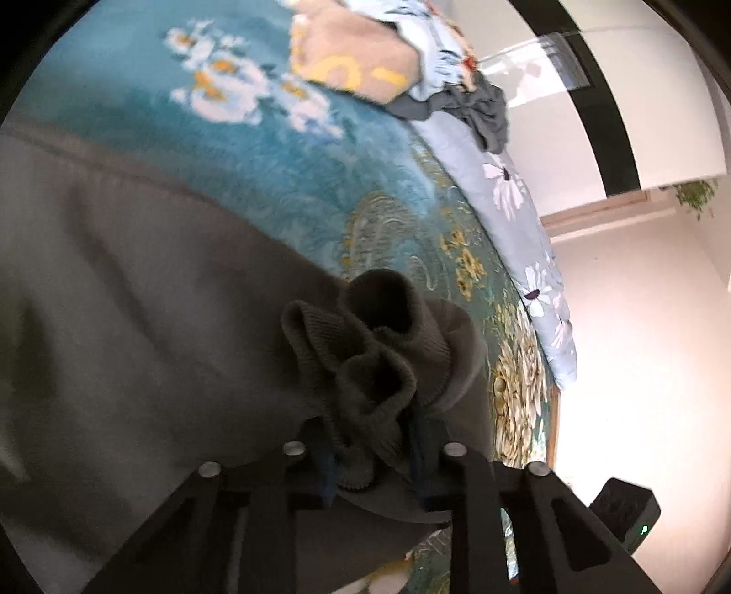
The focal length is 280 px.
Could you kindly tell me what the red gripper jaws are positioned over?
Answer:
The jaws are black, not red; they're over bunched grey fabric.
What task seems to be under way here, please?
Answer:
The gripper seems to be grasping or handling a dark grey piece of clothing.
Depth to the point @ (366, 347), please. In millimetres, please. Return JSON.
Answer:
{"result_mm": 109}
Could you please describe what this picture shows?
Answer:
A black two-jawed gripper is over a dark grey piece of fabric with bunched ribbing, lying on a blue-green floral cover, with more fabric items piled further back near a pale wall.
